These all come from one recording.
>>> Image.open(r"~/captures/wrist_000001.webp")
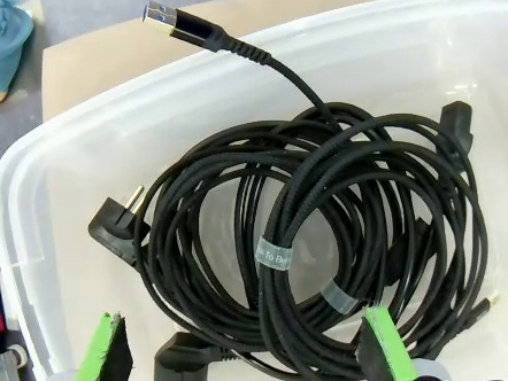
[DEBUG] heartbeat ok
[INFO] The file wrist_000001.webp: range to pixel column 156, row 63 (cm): 30
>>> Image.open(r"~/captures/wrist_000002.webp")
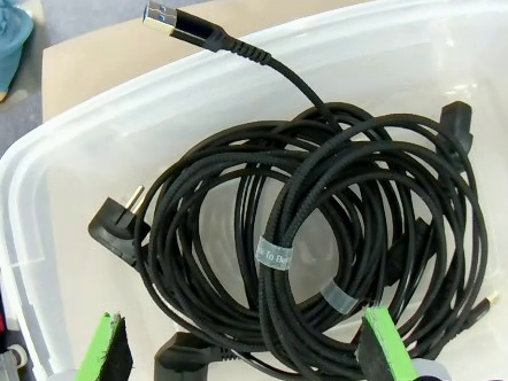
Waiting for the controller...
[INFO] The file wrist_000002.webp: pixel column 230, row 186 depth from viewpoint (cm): 28
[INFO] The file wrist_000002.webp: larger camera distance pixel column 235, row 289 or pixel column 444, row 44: pixel column 235, row 289
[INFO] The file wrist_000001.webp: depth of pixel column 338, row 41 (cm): 19
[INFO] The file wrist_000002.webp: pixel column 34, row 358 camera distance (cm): 19
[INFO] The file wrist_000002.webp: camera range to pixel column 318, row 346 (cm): 19
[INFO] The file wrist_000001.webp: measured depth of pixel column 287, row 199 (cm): 18
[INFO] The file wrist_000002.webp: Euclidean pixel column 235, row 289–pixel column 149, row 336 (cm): 8
